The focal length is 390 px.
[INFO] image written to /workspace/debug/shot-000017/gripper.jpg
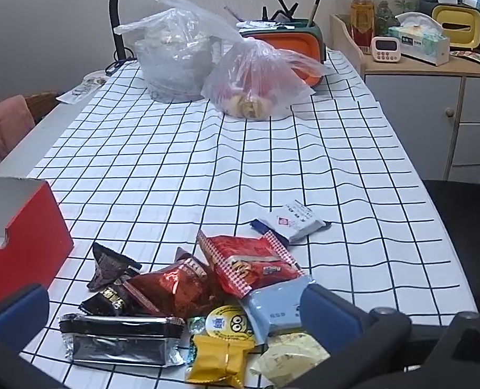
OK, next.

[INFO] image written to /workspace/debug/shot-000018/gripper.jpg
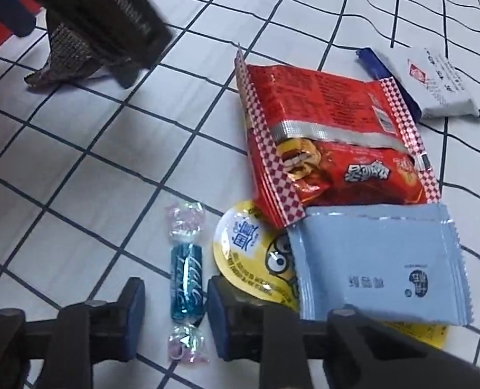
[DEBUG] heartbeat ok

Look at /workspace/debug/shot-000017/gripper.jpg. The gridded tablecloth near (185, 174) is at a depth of 61.4 cm.
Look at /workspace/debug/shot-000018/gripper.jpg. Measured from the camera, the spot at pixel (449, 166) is 21.3 cm away.
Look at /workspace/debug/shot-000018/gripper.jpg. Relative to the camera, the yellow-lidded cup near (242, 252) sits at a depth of 16.7 cm.
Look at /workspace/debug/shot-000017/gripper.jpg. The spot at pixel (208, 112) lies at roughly 78.5 cm from the camera.
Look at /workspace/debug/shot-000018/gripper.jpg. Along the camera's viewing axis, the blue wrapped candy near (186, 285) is 16.1 cm out.
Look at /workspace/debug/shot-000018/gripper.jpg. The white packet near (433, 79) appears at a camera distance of 22.6 cm.
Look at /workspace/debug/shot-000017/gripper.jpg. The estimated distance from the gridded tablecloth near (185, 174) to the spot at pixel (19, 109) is 63.3 cm.
